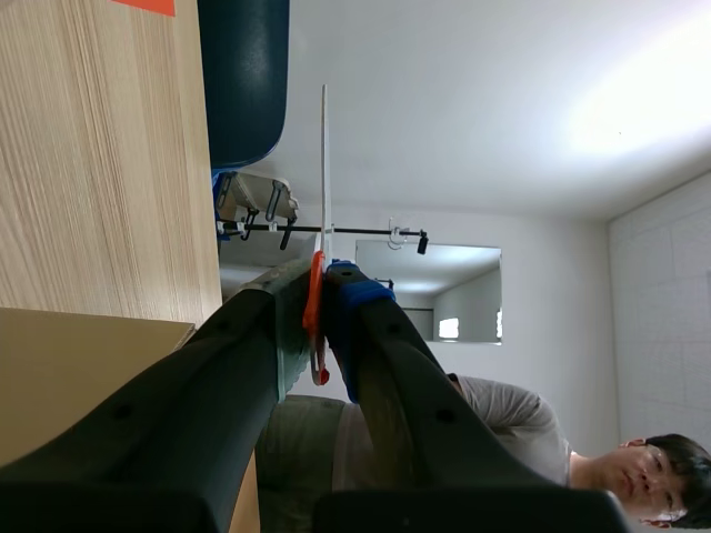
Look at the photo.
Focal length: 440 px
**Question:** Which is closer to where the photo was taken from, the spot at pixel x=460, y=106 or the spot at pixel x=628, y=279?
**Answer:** spot at pixel x=460, y=106

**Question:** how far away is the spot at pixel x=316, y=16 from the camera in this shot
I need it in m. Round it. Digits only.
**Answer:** 1.2

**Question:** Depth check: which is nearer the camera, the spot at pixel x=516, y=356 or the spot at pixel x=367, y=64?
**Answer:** spot at pixel x=367, y=64

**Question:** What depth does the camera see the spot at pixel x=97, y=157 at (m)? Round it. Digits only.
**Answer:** 0.3

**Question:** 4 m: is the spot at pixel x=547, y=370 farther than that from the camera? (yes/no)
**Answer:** No

